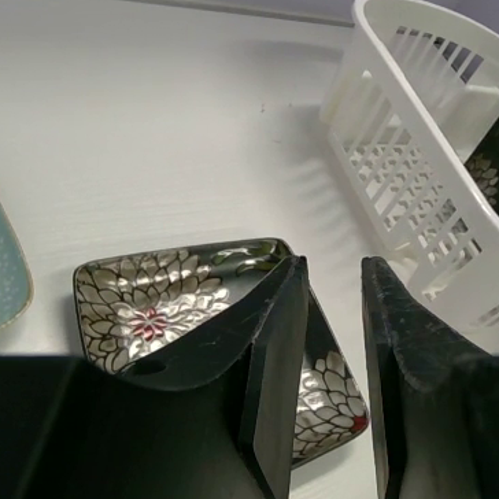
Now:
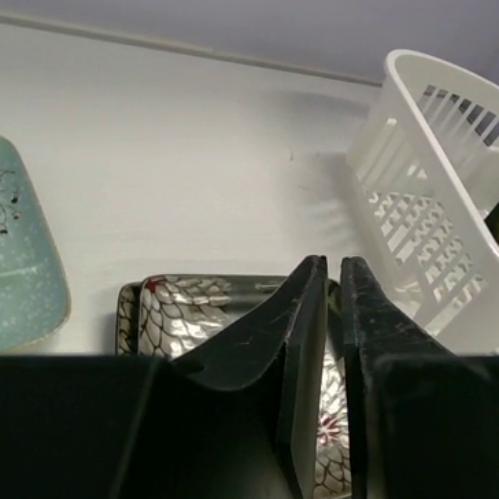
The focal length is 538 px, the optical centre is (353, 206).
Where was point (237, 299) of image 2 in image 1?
[212, 266]
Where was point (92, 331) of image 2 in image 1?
[55, 314]
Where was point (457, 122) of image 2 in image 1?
[432, 60]
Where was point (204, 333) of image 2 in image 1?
[180, 305]
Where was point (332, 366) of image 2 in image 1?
hidden
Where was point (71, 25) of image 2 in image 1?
out of view
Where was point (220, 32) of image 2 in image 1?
out of view
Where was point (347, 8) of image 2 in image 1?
out of view
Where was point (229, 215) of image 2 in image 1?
[199, 177]
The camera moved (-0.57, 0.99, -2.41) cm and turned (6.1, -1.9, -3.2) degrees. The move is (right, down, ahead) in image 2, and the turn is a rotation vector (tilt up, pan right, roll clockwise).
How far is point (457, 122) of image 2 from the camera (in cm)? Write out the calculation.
Same point in image 1: (432, 60)
Lens distortion: small
Without the rotation = (432, 60) rotated by (-6.1, 1.9, 3.2) degrees = (455, 124)
Disparity in x = 455 - 457 = -2 px, too small to triangulate
Depth ≈ 77.7 cm
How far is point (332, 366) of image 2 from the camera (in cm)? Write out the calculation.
Same point in image 1: hidden, so can't triangulate
Depth ≈ 46.2 cm
